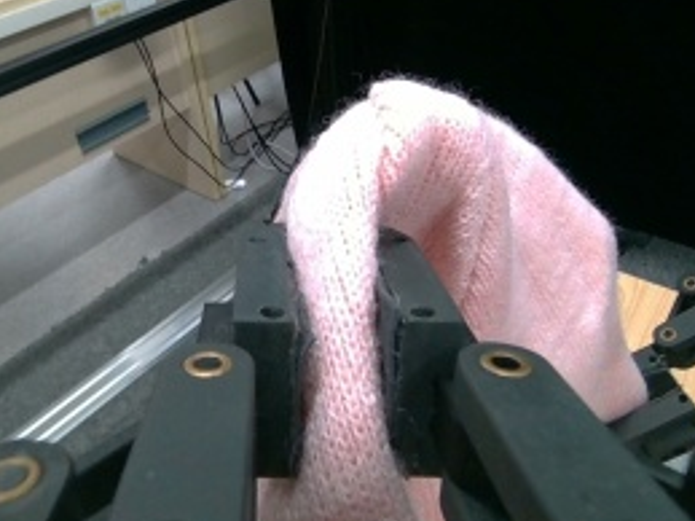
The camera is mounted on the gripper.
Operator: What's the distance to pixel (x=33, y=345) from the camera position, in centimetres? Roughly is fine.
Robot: 132 cm
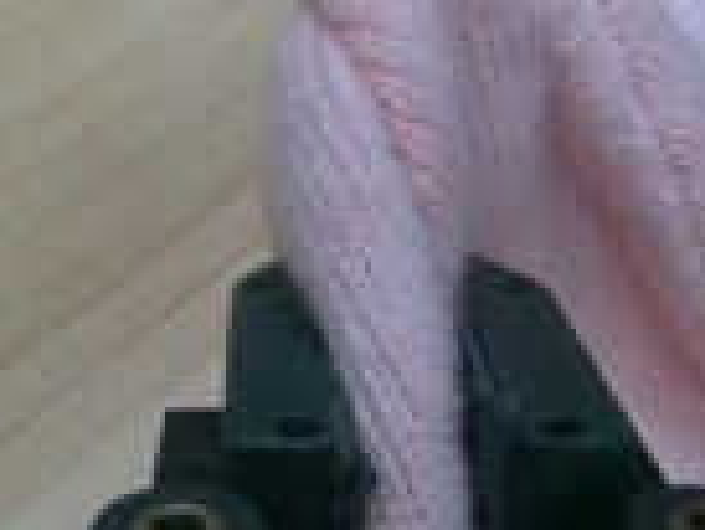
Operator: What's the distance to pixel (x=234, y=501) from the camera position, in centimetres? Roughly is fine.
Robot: 7 cm
